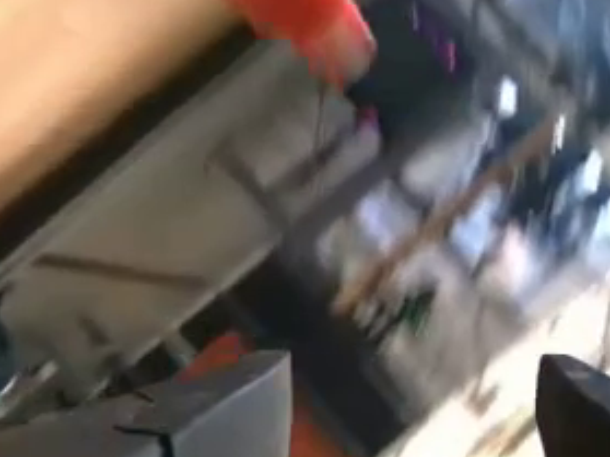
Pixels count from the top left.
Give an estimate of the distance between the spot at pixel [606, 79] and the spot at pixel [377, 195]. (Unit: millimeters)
About 1113 mm apart.
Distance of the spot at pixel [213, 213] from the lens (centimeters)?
Close to 382.7 cm.
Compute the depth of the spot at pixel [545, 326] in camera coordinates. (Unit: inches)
Close to 125.0 in.
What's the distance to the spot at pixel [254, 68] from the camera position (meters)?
About 0.333 m.
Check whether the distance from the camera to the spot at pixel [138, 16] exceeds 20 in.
No
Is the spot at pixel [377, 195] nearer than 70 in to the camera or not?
No
